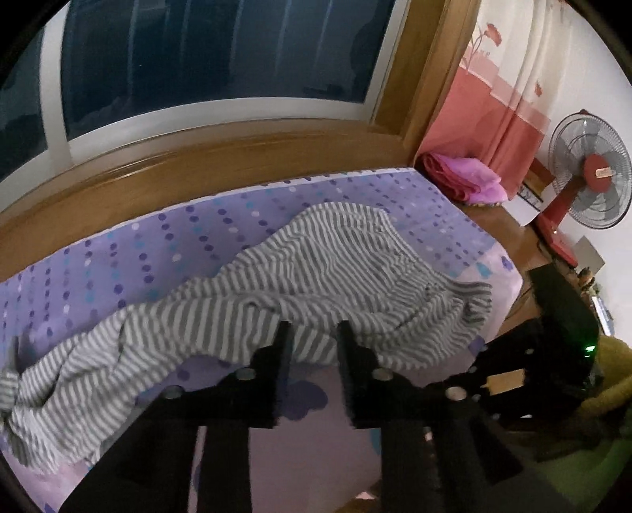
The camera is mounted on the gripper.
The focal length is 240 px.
Give me the depth of pixel (177, 167). Answer in mm. Say it as you would aloud.
Two hundred seventy-eight millimetres
Give me the range from the camera to pixel (132, 315). Answer in mm. Say it as you would aloud.
One hundred ninety-one millimetres
How far into the scene is pixel (128, 403), counting from the camera (mm)? Say it as you would aloud.
One hundred forty-two millimetres
Is pixel (394, 82) nearer to the camera than pixel (489, 192), or the other way round?
Pixel (394, 82)
Is pixel (411, 319) less than 390 millimetres away from where the picture was taken? Answer yes or no.
Yes
If I'm looking through this camera, how far away is pixel (364, 161) (mm)? Say it as you would aloud.
Four hundred eighty-three millimetres
Say how far pixel (128, 403) is from pixel (489, 192). Answer in mm. Say it as you would aloud.
Eight hundred seventy-nine millimetres
